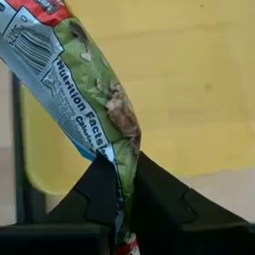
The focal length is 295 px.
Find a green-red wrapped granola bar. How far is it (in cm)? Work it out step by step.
Location: (40, 43)
Edge pixels: (20, 79), (84, 29)
Apparent size = √((84 - 20)² + (79 - 29)²) = 81 px
Real size ≈ 2.8 cm
Depth = focal length × real size / apparent size = 295 × 2.8 / 81 = 10.2 cm
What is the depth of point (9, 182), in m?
0.247
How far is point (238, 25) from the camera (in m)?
0.275
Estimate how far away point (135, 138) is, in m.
0.092
